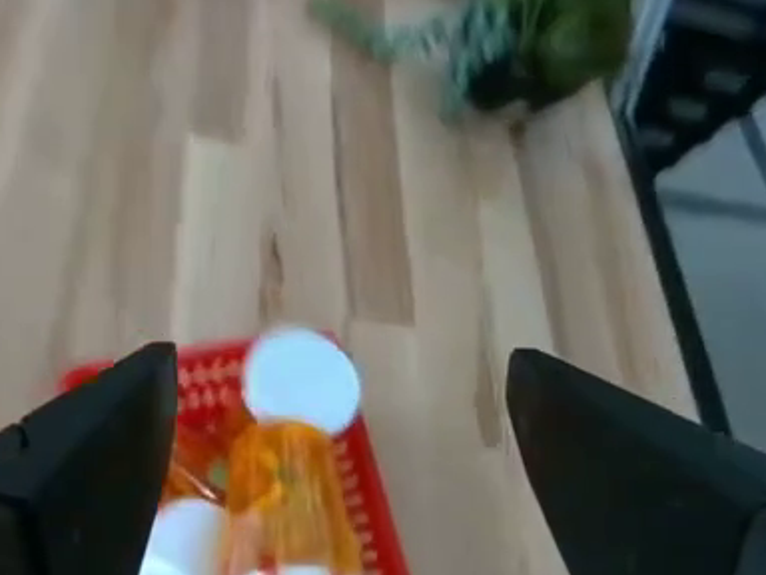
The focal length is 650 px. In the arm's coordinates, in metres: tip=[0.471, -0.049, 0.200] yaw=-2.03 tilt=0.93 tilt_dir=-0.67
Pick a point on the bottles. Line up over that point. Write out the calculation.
Bottles: at (280, 484)
Where the gripper would land: (236, 506)
Gap right in the picture ≈ 0.013 m
Gap up in the picture ≈ 0.006 m
Picture right, in the arm's axes = (cos(yaw), sin(yaw)) = (cos(-2.03), sin(-2.03)) = (-0.443, -0.896)
Picture up, in the arm's axes = (-sin(yaw), cos(yaw)) = (0.896, -0.443)
Move = gap right × picture right + gap up × picture up = 0.013 × (-0.443, -0.896) + 0.006 × (0.896, -0.443) = (0.000, -0.014) m
Target = tip + move = (0.471, -0.049) + (0.000, -0.014) = (0.471, -0.063) m
Length of the move = √(0.000² + (-0.014)²) = 0.014 m
Lined up before the move (within 0.02 m)? 0.014 < 0.02, so yes
